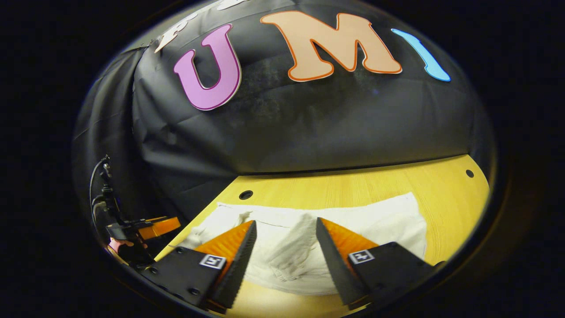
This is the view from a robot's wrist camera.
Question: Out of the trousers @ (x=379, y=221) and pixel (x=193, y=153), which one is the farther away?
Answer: pixel (x=193, y=153)

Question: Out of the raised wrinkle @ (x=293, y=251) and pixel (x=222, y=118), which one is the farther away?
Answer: pixel (x=222, y=118)

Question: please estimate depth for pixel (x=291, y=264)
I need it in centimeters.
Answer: 19.1 cm

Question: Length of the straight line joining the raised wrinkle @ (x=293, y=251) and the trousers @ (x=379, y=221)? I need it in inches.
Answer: 7.3 in

